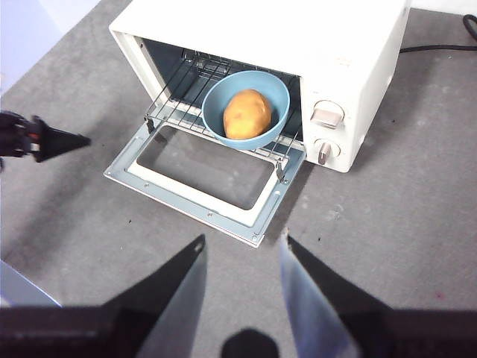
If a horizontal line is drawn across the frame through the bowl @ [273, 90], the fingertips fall below it.
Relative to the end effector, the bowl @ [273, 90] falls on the right.
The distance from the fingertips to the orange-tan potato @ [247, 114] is 33.9 centimetres.
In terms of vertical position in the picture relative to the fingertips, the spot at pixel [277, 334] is further down.
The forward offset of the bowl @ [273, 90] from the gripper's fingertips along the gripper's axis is 36.2 centimetres.
